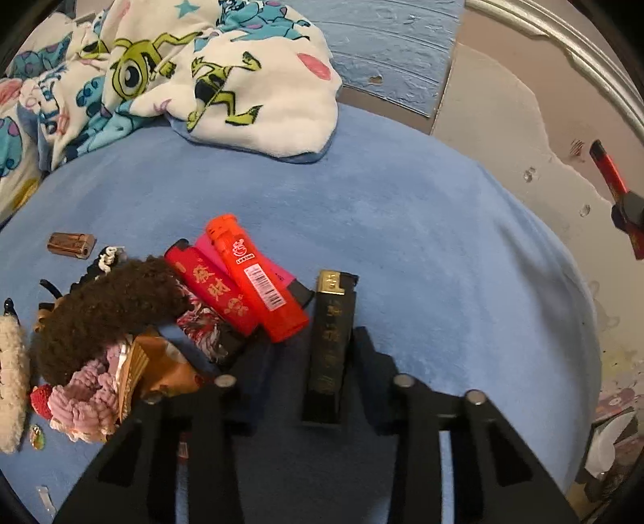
Input: What translation vector, in cm, points from the camera to the orange lighter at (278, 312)? Axes: x right, y down, z forward.
Output: -1.8, 2.0, 11.5
Input: Please provide the camera-relative position of the brown fuzzy clip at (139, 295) as an (x, y, z) triple in cm, using the convention x right, y down, z forward.
Output: -7.9, 1.2, 9.1
